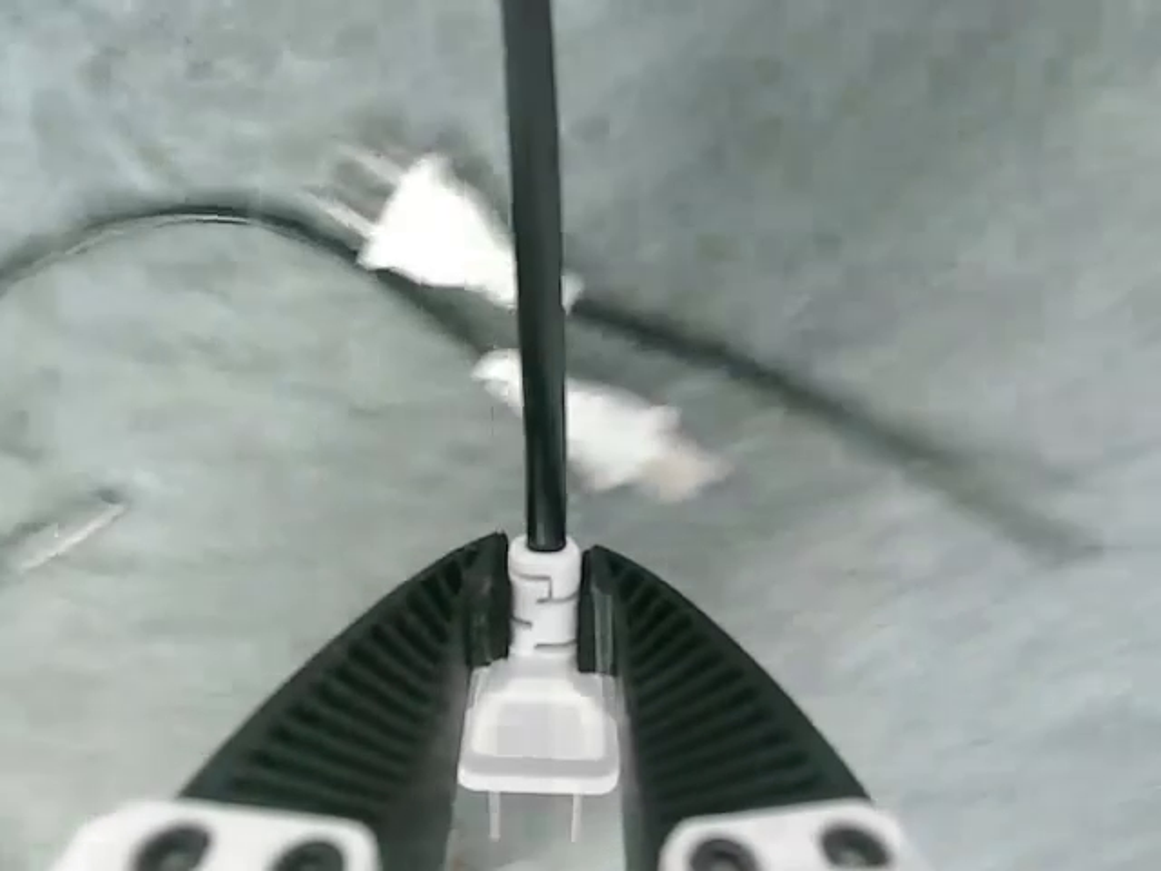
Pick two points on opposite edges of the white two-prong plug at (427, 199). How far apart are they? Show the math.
Real size ≈ 2.7 cm
Endpoints: (406, 276), (440, 156)
Apparent size = √((440 − 406)² + (276 − 156)²) = 125 px
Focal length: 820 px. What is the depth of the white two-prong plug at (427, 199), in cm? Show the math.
Distance = focal length × real size / apparent size = 820 × 2.7 / 125 = 17.7 cm
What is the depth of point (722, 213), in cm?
17.2
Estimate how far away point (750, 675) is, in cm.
10.1
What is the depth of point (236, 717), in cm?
24.1
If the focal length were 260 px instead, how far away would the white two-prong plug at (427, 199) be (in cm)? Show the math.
Distance = focal length × real size / apparent size = 260 × 2.7 / 125 = 5.6 cm
